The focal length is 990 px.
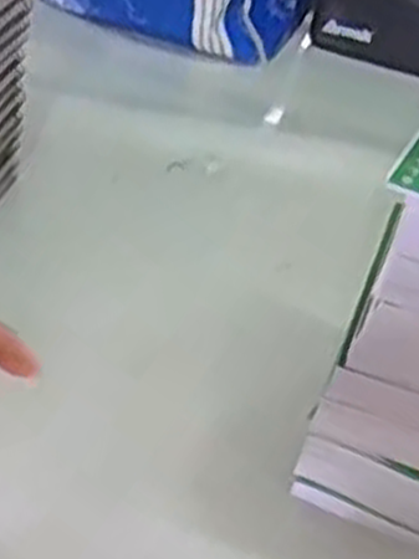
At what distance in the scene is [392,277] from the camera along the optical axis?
15.30 inches

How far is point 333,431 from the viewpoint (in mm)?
445

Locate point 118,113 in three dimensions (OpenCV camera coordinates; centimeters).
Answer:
(-6.4, -11.6, 70.9)

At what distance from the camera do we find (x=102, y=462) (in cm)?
48.5

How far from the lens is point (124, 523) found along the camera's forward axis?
46.2 cm

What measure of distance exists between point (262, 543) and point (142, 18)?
0.481m

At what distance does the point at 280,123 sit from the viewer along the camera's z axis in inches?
29.38

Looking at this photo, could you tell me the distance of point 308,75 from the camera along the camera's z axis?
0.825 meters

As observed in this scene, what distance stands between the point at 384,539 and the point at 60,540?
6.20 inches

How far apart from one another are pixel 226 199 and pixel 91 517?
10.97 inches

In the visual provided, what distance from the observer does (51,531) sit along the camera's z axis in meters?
0.450

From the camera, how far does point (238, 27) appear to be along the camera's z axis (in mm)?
789

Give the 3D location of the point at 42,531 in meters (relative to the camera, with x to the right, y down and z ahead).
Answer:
(-0.077, 0.117, 0.450)

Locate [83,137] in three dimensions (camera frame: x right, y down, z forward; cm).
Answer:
(-8.7, -9.7, 69.1)

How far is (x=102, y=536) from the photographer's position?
0.454m
